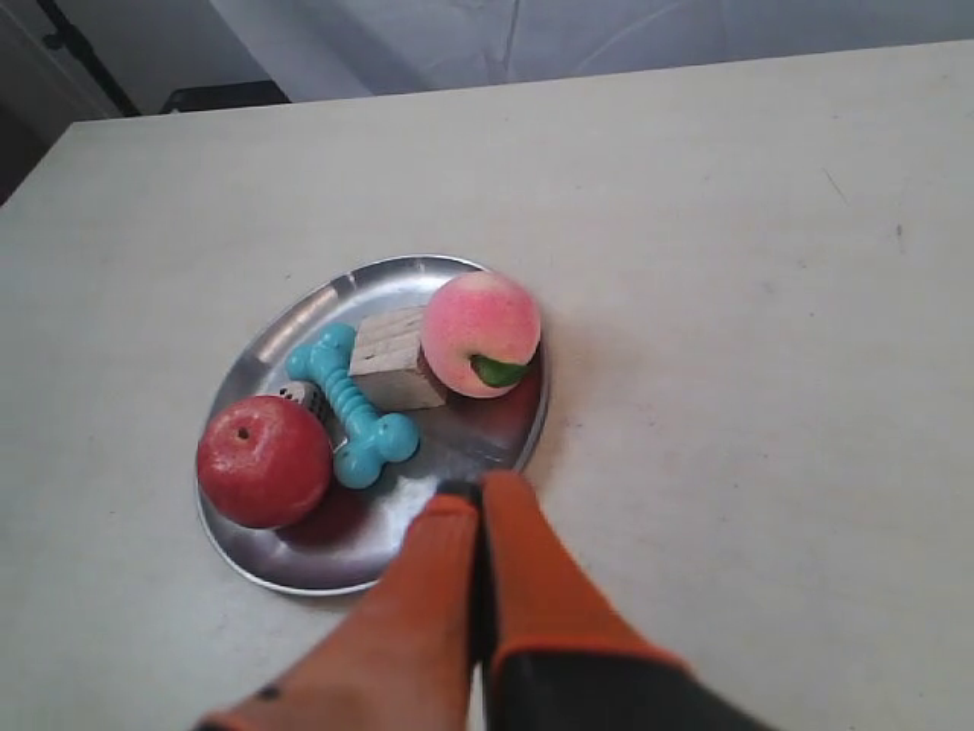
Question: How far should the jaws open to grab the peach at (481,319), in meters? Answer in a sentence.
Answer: The width across the peach at (481,319) works out to 0.07 m.

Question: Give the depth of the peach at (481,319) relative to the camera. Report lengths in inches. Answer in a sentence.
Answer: The peach at (481,319) appears at a camera distance of 18 in.

